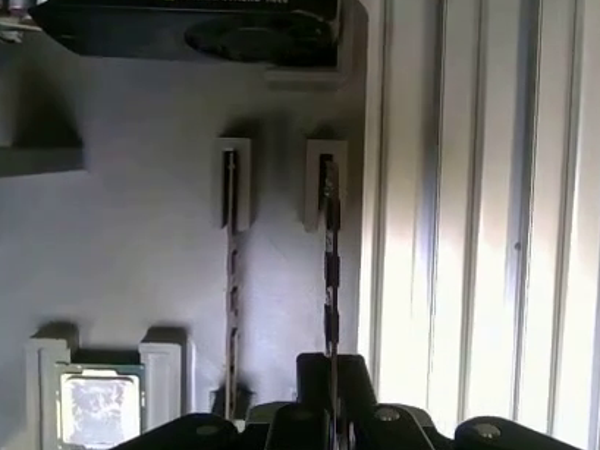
Question: Taking depth into account, what's the distance between pixel 229,27 and the graphics card at pixel 189,12? Report lengths in cm.
Answer: Approximately 1.5 centimeters.

Question: For pixel 380,66 and the graphics card at pixel 189,12, which is farther from the camera?
Answer: Pixel 380,66.

Question: What's the as-the-crow-flies distance from pixel 41,276 to pixel 586,138? Report lengths in cm.
Answer: Approximately 23.6 centimeters.

Question: How far into the scene is pixel 41,276, counting from the camera? Report lengths in cm.
Answer: Approximately 24.4 centimeters.

Question: What's nearer the camera in this picture, pixel 371,201 or pixel 229,27?
Answer: Pixel 229,27.

